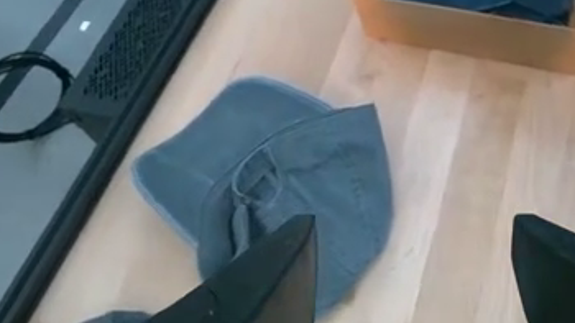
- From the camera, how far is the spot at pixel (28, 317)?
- 47.1cm
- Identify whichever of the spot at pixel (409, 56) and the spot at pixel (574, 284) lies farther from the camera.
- the spot at pixel (409, 56)
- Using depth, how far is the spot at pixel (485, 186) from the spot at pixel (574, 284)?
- 38.8cm
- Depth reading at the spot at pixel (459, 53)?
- 50.9cm
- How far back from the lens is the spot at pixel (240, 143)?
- 49.7cm
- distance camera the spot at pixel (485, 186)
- 44.3cm
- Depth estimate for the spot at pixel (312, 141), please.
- 46.2cm
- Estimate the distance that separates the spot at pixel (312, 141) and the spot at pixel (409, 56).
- 14.7cm
